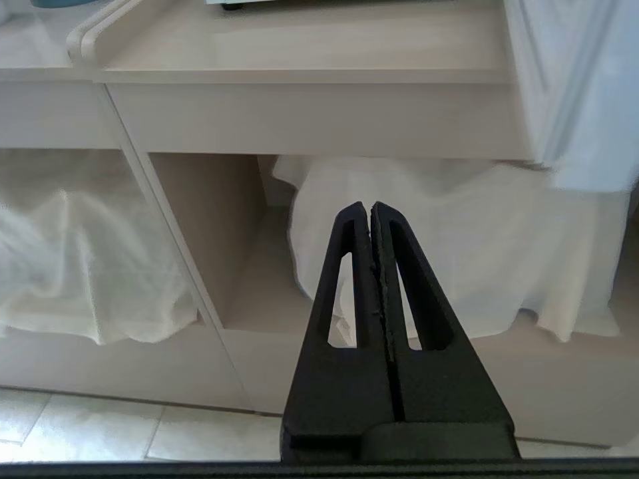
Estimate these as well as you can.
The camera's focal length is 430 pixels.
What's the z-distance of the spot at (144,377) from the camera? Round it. 100 centimeters
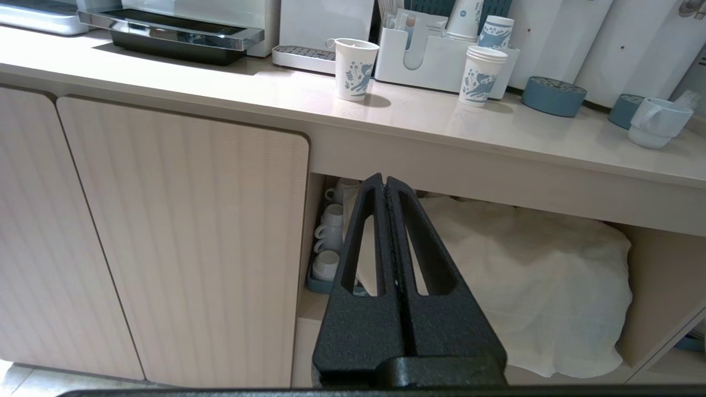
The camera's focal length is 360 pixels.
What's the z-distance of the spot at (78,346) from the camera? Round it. 93 centimeters
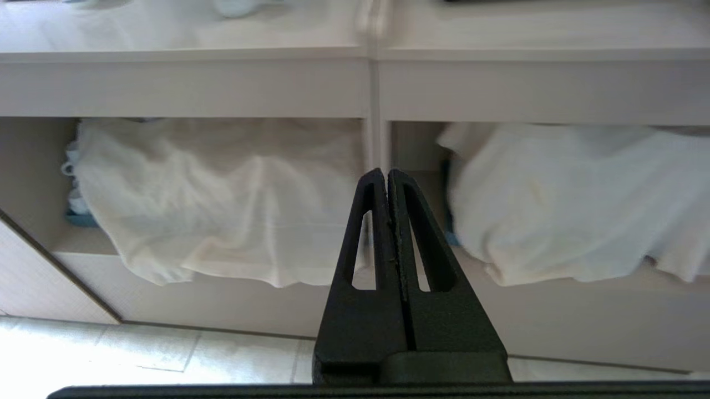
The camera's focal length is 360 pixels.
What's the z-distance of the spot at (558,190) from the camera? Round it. 66 centimeters
